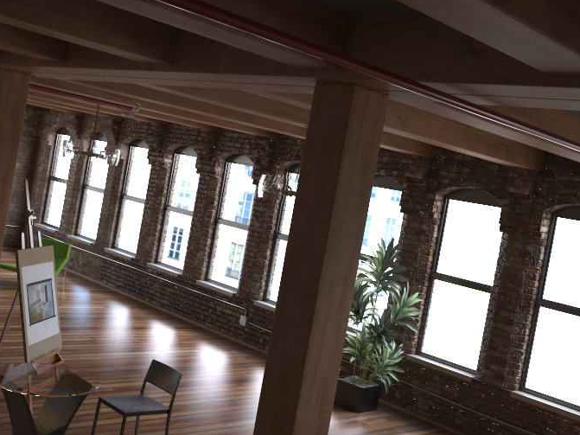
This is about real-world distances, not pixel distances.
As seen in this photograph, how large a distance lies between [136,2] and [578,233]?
636cm

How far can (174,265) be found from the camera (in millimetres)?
13344

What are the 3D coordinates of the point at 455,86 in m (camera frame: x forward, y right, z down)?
(3.45, 0.75, -0.60)

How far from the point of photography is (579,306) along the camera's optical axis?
8058 mm

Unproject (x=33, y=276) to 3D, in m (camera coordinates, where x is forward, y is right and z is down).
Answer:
(6.76, -2.21, 0.51)

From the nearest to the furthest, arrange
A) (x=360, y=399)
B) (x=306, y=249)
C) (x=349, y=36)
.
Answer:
(x=349, y=36) → (x=306, y=249) → (x=360, y=399)

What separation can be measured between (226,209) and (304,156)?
27.7ft

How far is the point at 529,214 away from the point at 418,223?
156 cm

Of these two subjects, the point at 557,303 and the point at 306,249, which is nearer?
the point at 306,249

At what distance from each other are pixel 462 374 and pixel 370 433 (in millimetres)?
1361

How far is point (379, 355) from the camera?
9.33 m

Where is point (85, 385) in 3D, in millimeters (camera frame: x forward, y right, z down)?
(5307, -1388, 1139)

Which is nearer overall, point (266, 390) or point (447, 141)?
point (266, 390)

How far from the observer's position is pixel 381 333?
8959 millimetres

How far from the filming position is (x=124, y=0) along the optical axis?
3123mm

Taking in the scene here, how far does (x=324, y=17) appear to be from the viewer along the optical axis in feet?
12.2

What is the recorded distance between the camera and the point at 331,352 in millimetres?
4145

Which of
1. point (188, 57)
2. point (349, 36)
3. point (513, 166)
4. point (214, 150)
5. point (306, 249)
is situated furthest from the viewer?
point (214, 150)

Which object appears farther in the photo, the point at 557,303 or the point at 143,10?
the point at 557,303

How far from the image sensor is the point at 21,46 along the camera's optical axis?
18.8ft

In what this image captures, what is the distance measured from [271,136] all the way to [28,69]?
198 inches

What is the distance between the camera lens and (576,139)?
5675 millimetres

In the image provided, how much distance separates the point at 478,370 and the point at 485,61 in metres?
6.15
